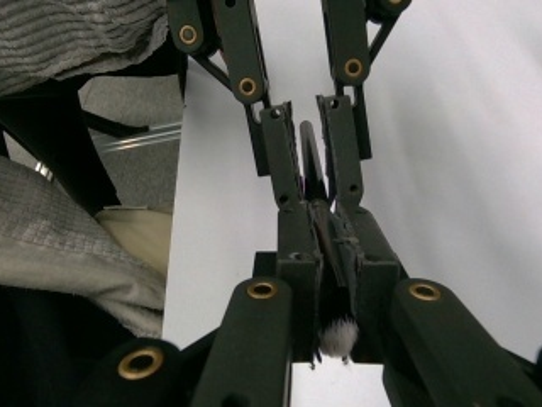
The direct distance between pixel (454, 312) and the white tuft at (341, 336) works out to 1.0 in.
The distance from the camera to the white tuft at (341, 336) comes out to 3.2 in.
Ranking pixel (454, 312) and pixel (295, 36) by depth, the farther comes out as pixel (295, 36).
